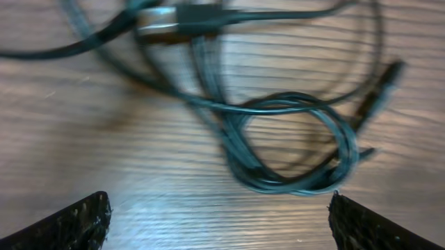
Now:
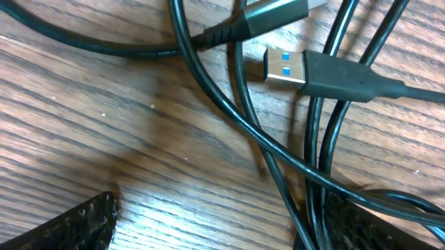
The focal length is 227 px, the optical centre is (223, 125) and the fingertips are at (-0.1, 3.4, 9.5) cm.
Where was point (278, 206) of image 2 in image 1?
[204, 130]
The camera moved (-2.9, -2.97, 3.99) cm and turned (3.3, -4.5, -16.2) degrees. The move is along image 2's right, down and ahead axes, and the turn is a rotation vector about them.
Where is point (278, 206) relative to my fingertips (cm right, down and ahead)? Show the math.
Same point in image 1: (204, 130)
Lens distortion: small
Without the rotation = (204, 130) rotated by (-3.3, 4.5, 16.2) degrees = (219, 140)
Disparity in y = 140 - 206 = -66 px
Pixels from centre = 140 - 125 = 15 px
Depth = (focal length * move down - pixels from centre * move ahead) / disparity = (227 * (-2.97) - 15 * 3.99) / (-66) = (-674.19 - 59.85) / (-66) = -734.04 / (-66) = 11.1 cm
Right of the camera = (x - centre x) * depth / focal length = (278 - 223) * 11.1 / 227 = 2.7 cm
Down from the camera = (y - centre y) * depth / focal length = (206 - 125) * 11.1 / 227 = 4.0 cm
Offset = (right, down, depth) - fingertips = (2.7, 4.0, 11.1) - (-0.1, 3.4, 9.5) = (2.8, 0.6, 1.6) cm
Between the fingers? maybe
